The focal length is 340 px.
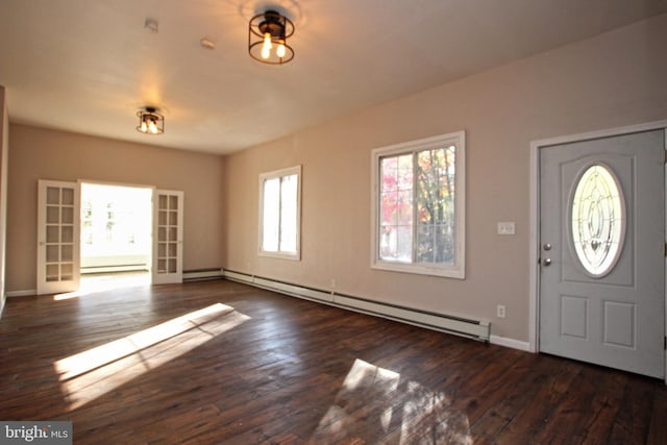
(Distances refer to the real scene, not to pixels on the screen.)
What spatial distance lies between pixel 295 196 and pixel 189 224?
318 cm

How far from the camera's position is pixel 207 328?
4195mm

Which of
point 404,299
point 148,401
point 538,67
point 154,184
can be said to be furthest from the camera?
point 154,184

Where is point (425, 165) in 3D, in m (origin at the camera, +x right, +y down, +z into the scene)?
(1.19, -0.74, 4.43)

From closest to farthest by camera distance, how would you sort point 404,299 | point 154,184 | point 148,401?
point 148,401 < point 404,299 < point 154,184

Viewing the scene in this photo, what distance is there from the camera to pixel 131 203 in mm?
10633

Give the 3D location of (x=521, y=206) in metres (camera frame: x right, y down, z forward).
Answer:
(1.95, -0.16, 3.56)

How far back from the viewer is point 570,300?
3.27 meters

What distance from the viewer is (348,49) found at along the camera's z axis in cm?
341

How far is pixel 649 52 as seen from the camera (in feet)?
9.49

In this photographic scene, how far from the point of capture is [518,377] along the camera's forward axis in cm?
286

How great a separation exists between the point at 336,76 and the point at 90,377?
379 centimetres

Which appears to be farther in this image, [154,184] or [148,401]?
[154,184]

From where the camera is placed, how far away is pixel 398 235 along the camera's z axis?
4.70 m

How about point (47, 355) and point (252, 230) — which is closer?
point (47, 355)

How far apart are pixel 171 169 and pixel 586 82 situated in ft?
24.8

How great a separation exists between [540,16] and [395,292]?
332 centimetres

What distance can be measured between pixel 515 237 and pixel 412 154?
1.66 m

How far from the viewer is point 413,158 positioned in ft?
14.9

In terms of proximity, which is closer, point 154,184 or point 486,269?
point 486,269

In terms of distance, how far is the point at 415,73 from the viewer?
12.8ft

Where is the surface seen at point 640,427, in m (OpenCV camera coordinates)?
(1.92, 1.29, 2.15)

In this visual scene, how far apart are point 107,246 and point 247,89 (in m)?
8.22
